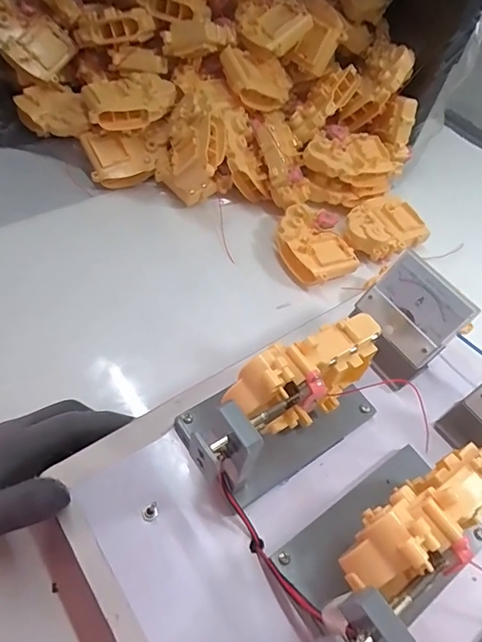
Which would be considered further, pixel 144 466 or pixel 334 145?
pixel 334 145

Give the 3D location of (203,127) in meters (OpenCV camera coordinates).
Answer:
(-0.038, -0.192, 0.458)

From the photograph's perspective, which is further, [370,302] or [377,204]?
[377,204]

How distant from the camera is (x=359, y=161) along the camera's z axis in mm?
503

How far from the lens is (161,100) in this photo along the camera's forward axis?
496 mm

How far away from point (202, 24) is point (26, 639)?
552 millimetres

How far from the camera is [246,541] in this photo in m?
0.267

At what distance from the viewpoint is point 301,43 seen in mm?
530

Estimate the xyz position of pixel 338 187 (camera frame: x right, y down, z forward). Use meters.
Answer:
(0.113, -0.154, 0.533)

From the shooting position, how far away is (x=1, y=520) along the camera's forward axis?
0.844ft

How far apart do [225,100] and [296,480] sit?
42.2cm

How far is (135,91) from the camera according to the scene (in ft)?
1.608

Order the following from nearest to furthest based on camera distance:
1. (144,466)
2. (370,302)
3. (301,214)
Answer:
(144,466) → (370,302) → (301,214)

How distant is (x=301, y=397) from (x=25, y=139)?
0.463 metres

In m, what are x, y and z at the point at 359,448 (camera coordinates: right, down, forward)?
(0.079, 0.085, 0.309)

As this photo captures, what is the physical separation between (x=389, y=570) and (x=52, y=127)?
522 mm

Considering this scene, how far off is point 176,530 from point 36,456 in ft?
0.317

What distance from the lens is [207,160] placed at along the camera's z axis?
17.99 inches

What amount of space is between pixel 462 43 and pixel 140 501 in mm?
527

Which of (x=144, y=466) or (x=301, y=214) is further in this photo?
(x=301, y=214)

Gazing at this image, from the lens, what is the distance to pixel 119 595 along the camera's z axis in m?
0.241

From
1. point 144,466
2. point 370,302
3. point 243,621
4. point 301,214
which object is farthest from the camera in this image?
point 301,214

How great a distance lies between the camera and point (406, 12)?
0.553 m
